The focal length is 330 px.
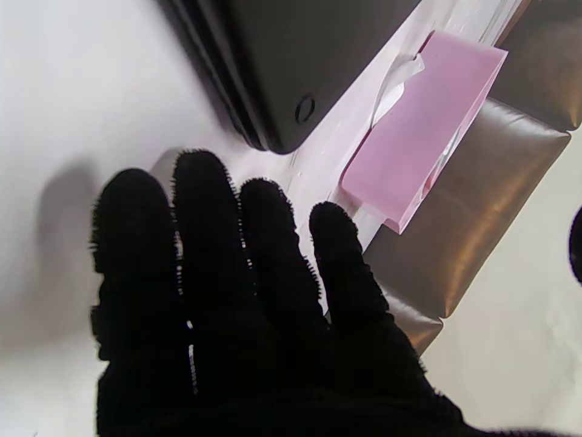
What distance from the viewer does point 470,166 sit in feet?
1.869

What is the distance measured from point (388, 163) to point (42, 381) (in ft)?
0.795

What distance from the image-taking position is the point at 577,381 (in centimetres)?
45.3

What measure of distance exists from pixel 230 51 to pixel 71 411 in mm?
174

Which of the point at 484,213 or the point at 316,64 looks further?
the point at 484,213

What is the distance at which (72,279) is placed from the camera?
0.390 ft

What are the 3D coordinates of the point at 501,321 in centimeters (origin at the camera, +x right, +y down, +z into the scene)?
(33.8, 16.5, 50.7)

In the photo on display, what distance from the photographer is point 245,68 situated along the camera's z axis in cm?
10.3

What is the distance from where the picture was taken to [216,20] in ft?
0.294

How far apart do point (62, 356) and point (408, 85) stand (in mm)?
280

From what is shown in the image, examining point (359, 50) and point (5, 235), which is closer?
point (5, 235)

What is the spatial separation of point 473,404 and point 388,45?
54.4 cm

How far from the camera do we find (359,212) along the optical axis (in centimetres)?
41.2

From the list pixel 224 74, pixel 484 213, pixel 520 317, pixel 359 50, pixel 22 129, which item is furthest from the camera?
pixel 484 213

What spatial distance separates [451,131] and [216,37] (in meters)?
0.211

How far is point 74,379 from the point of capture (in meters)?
0.149

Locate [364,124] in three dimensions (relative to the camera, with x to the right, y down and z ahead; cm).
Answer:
(5.8, -7.5, 25.9)

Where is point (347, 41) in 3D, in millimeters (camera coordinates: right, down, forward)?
(24, -75, 138)

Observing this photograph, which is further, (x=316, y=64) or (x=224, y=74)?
(x=316, y=64)

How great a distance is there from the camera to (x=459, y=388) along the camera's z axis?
1.676 ft

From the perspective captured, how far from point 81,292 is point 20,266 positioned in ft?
0.089

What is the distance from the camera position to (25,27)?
0.240 ft

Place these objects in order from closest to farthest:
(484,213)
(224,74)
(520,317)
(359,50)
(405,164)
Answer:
(224,74) < (359,50) < (405,164) < (520,317) < (484,213)
